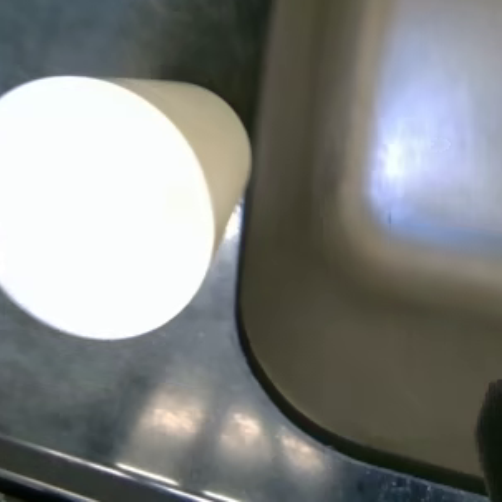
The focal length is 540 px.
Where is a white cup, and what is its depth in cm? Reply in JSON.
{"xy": [106, 164], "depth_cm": 13.6}
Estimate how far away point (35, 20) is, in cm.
22.9
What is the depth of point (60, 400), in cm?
29.1
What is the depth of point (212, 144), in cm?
15.5
